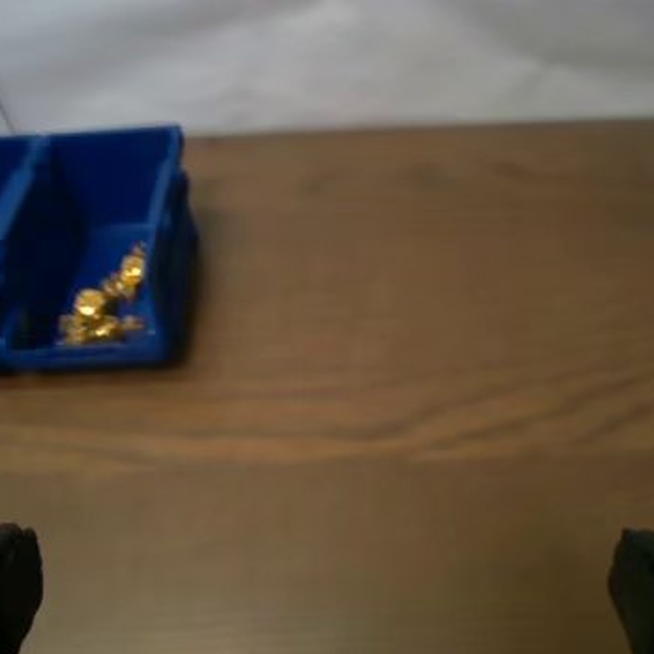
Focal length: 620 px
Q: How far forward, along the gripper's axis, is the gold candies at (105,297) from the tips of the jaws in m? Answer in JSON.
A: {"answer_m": 0.297}
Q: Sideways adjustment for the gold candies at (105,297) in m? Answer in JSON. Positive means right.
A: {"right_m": -0.156}
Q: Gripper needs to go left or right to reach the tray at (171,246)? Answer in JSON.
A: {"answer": "left"}
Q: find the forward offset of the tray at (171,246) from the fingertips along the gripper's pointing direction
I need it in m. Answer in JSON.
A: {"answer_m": 0.286}
